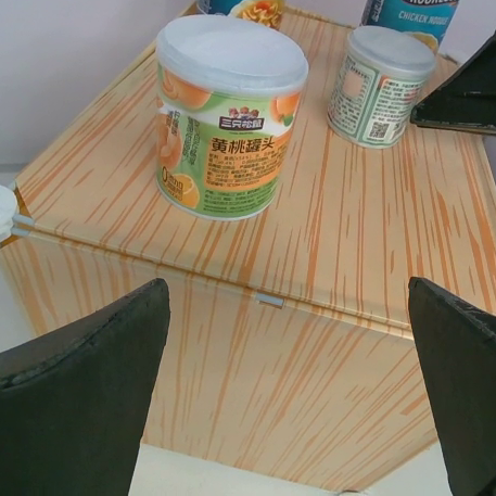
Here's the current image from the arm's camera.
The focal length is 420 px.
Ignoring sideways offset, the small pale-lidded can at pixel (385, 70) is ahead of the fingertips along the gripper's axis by 19.0 centimeters.
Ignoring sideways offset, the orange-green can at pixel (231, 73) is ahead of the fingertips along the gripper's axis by 9.8 centimeters.
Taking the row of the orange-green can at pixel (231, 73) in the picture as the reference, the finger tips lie below it.
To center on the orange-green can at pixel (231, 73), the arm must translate left.
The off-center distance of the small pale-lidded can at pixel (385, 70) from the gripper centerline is 6.6 centimeters to the right.
